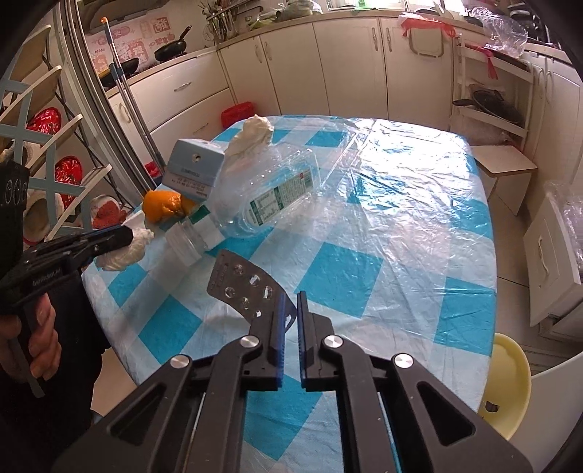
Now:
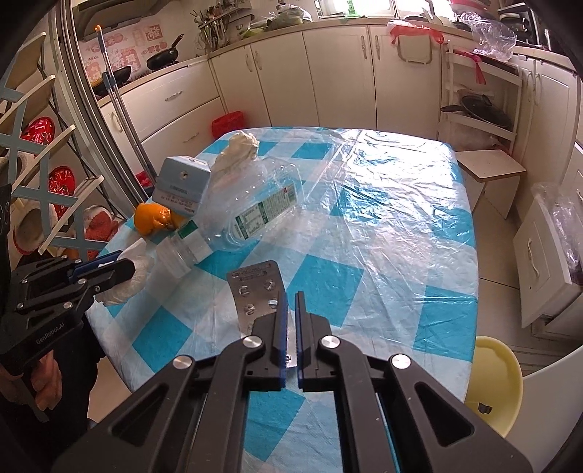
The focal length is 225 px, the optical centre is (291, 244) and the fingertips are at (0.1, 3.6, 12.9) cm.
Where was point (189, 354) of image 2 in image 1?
[194, 349]
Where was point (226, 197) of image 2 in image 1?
[240, 182]
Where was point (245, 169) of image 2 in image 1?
[259, 154]
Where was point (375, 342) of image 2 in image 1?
[395, 334]
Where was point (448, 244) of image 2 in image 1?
[467, 235]
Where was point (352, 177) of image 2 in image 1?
[368, 165]
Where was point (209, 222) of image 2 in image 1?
[222, 207]
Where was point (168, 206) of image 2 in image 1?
[179, 190]
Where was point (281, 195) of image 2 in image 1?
[297, 180]
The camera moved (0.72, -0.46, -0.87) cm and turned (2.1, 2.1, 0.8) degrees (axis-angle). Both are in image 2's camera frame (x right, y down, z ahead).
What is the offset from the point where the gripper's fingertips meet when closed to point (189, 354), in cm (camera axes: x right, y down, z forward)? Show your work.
Same point in image 1: (194, 349)
Lens distortion: too large to triangulate
Estimated depth ~ 15.7 cm
Right of the camera ~ -8.5 cm
Down from the camera ~ 9.2 cm
Offset = (right, down, depth) - fingertips = (-8.5, 9.2, 15.7) - (0.1, 3.6, 12.9) = (-8.6, 5.6, 2.8) cm
Between the fingers? no
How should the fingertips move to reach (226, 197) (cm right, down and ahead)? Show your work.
Same point in image 1: (240, 182)
Lens distortion: small
Without the rotation = (240, 182) rotated by (-2.1, -2.1, -0.8) degrees = (231, 191)
Shift in y = 191 - 197 = -6 px, too small to triangulate
Estimated depth ~ 20.0 cm
Right of the camera ~ -6.1 cm
Down from the camera ~ -4.3 cm
Offset = (right, down, depth) - fingertips = (-6.1, -4.3, 20.0) - (0.1, 3.6, 12.9) = (-6.2, -7.9, 7.1) cm
Between the fingers? no
